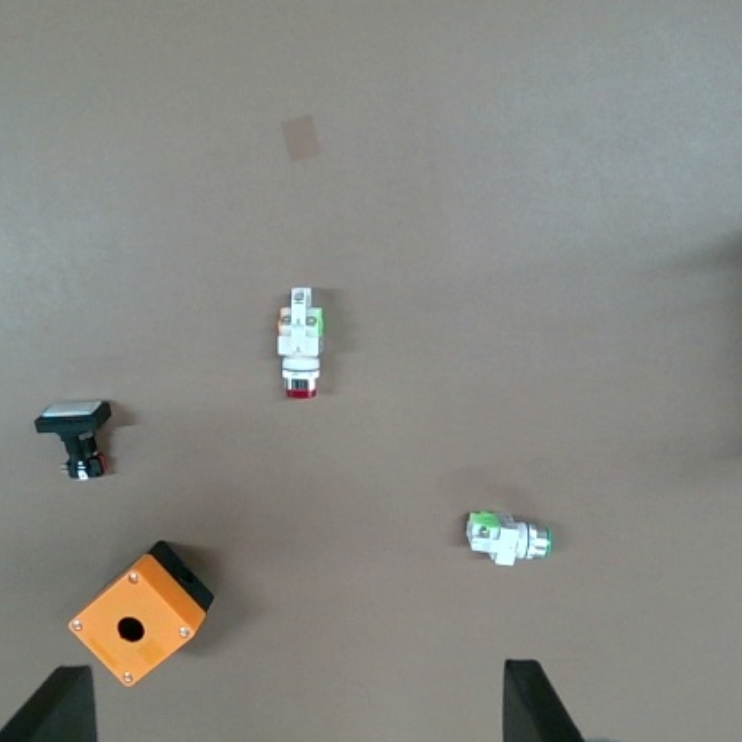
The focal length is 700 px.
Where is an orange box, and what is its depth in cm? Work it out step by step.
Pixel: (149, 614)
Edge pixels: (99, 658), (192, 573)
Size in pixels = sqrt((192 - 99)**2 + (658 - 573)**2) = 126 px
Actual size ~ 9.7 cm
Depth = focal length * actual size / size in pixels = 700 * 9.7 / 126 = 53.9 cm
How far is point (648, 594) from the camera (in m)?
0.573
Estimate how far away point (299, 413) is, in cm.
56.1
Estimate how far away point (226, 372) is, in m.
0.558
